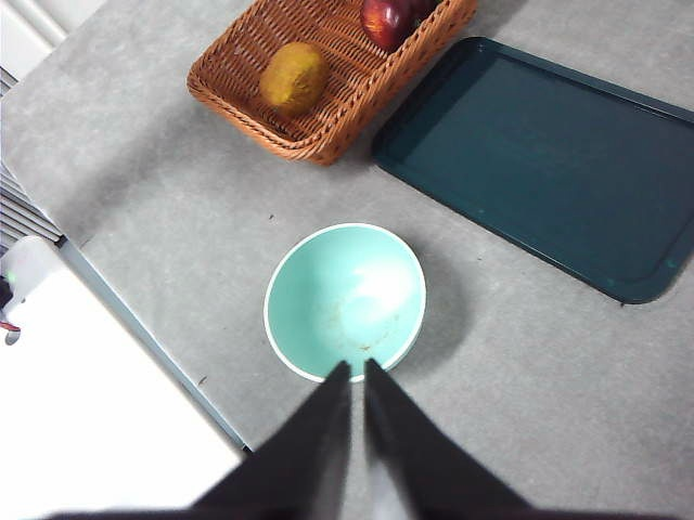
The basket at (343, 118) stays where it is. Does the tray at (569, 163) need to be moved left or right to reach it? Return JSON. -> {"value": "left"}
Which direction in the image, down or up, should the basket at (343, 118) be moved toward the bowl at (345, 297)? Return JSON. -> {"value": "down"}
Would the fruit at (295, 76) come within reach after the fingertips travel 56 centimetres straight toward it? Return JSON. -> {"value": true}
